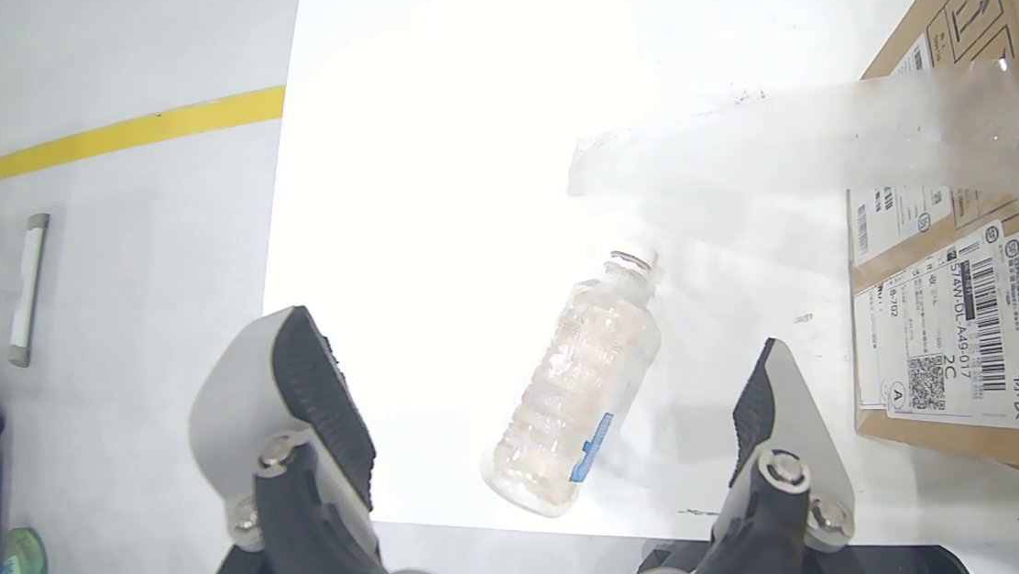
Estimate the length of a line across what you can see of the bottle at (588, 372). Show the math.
Physical size ≈ 17.3 cm
Edge pixels: (523, 507), (650, 247)
Apparent size = √((650 − 523)² + (507 − 247)²) = 289 px
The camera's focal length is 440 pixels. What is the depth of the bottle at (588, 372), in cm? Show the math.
Distance from the camera = focal length × physical size / apparent size = 440 × 17.3 / 289 = 26.3 cm
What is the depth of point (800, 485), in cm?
8.2
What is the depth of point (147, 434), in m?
1.08
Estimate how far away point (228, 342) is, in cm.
107.4
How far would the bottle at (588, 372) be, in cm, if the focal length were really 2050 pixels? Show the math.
Distance from the camera = focal length × physical size / apparent size = 2050 × 17.3 / 289 = 122.7 cm
